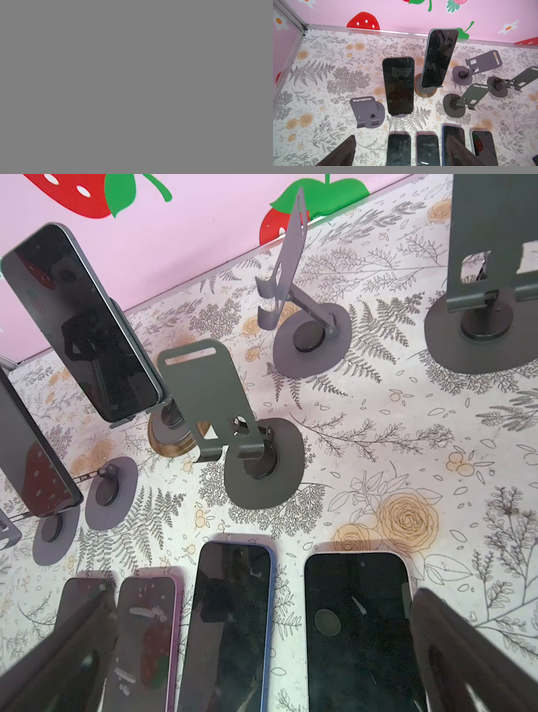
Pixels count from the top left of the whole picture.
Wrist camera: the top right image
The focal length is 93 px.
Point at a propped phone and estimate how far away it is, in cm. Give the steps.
Pixel: (398, 86)
Endpoints: (397, 57), (401, 114)
Size in pixels = √((401 − 397)² + (114 − 57)²) = 57 px
Real size ≈ 14.7 cm
Depth = focal length × real size / size in pixels = 93 × 14.7 / 57 = 24.0 cm
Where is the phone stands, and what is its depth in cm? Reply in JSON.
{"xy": [365, 109], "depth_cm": 23.6}
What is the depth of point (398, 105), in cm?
25.1
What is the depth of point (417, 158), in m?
0.28
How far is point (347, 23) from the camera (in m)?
0.42
